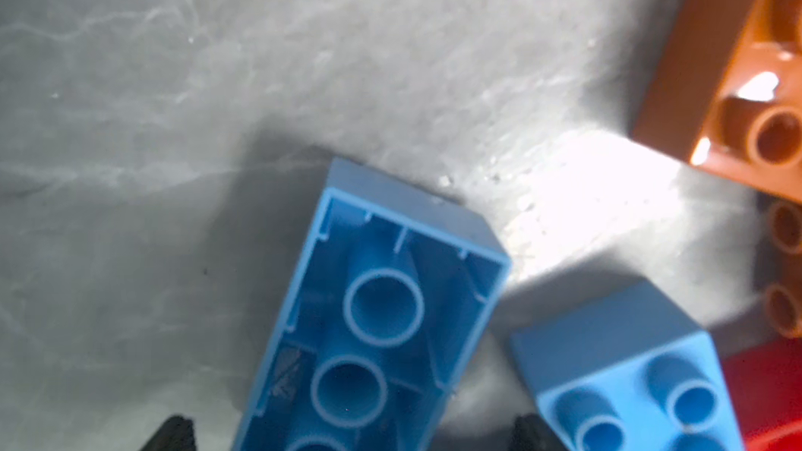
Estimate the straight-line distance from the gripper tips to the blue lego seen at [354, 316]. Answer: Close to 1.1 in.
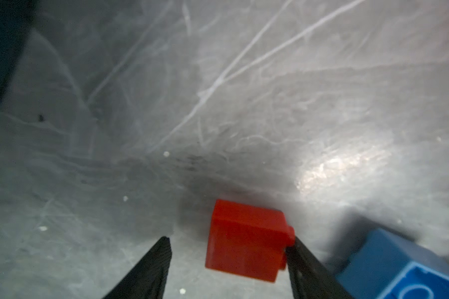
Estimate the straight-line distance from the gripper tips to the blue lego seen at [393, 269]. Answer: Close to 3.0 in.
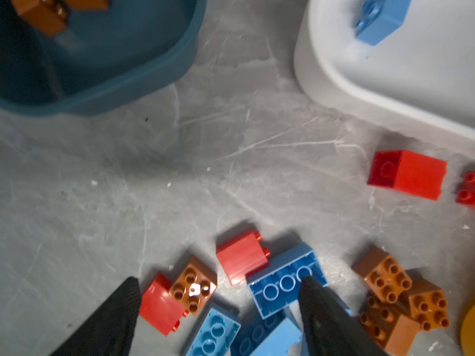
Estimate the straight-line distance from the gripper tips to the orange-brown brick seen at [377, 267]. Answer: Close to 6.6 in.
